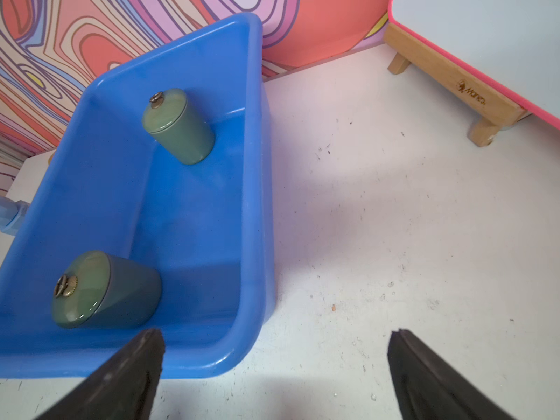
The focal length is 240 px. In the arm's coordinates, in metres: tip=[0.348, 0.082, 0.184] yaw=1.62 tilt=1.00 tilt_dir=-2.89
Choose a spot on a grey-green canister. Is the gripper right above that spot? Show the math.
Grey-green canister: pixel (173, 121)
Where the gripper would land: (331, 347)
Error right in the picture ≈ -0.194 m
Error up in the picture ≈ 0.269 m
Picture right, in the arm's axes = (cos(yaw), sin(yaw)) = (cos(1.62), sin(1.62)) = (-0.049, 0.999)
Picture up, in the arm's axes = (-sin(yaw), cos(yaw)) = (-0.999, -0.049)
Move = error right × picture right + error up × picture up = -0.194 × (-0.049, 0.999) + 0.269 × (-0.999, -0.049) = (-0.259, -0.207) m
Target = tip + move = (0.348, 0.082) + (-0.259, -0.207) = (0.089, -0.125) m
Length of the move = √((-0.259)² + (-0.207)²) = 0.332 m
Lined up (within 0.02 m)? 0.332 ≥ 0.02, so no
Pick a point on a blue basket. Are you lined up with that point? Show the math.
Blue basket: pixel (173, 216)
Where the gripper would land: (331, 347)
Error right in the picture ≈ -0.237 m
Error up in the picture ≈ 0.171 m
Picture right, in the arm's axes = (cos(yaw), sin(yaw)) = (cos(1.62), sin(1.62)) = (-0.049, 0.999)
Picture up, in the arm's axes = (-sin(yaw), cos(yaw)) = (-0.999, -0.049)
Move = error right × picture right + error up × picture up = -0.237 × (-0.049, 0.999) + 0.171 × (-0.999, -0.049) = (-0.159, -0.245) m
Target = tip + move = (0.348, 0.082) + (-0.159, -0.245) = (0.189, -0.163) m
Length of the move = √((-0.159)² + (-0.245)²) = 0.292 m
Lined up (within 0.02 m)? 0.292 ≥ 0.02, so no
